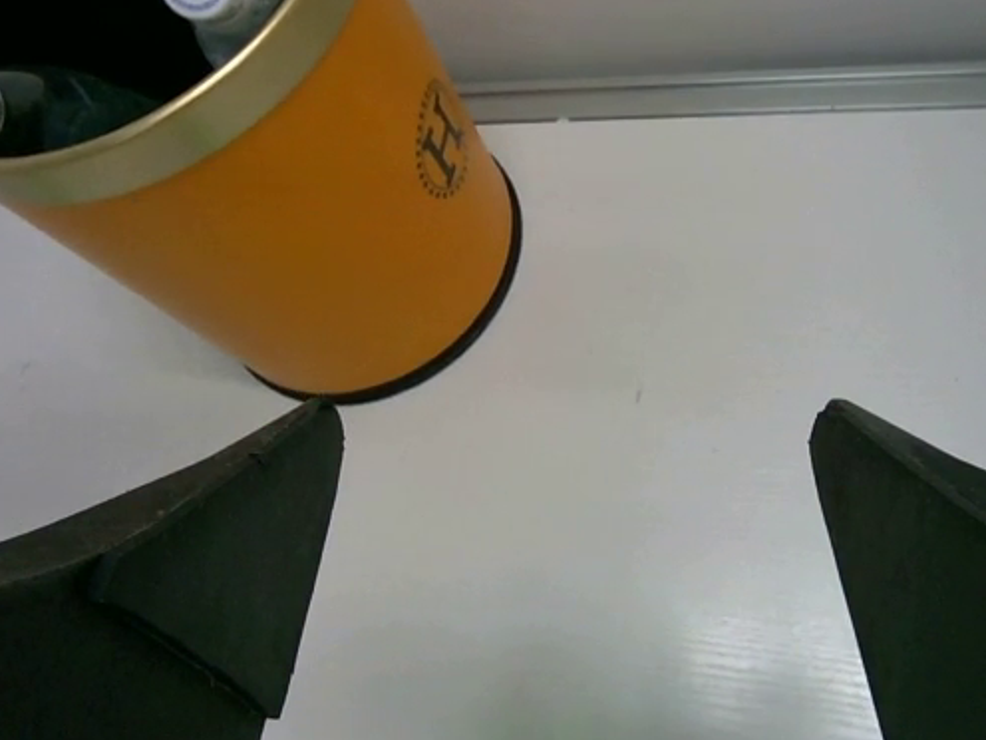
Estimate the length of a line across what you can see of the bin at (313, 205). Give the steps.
Actual size ≈ 19.4 cm
Opposite edges: (38, 228), (417, 20)
Apparent size = √((417 - 38)² + (228 - 20)²) = 432 px
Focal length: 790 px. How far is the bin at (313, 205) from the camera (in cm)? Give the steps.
Distance = focal length × actual size / apparent size = 790 × 19.4 / 432 = 35.5 cm
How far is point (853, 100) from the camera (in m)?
0.555
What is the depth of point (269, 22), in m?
0.301
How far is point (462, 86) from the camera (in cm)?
65.1
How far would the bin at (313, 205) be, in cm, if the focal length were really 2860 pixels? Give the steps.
Distance = focal length × actual size / apparent size = 2860 × 19.4 / 432 = 128.4 cm
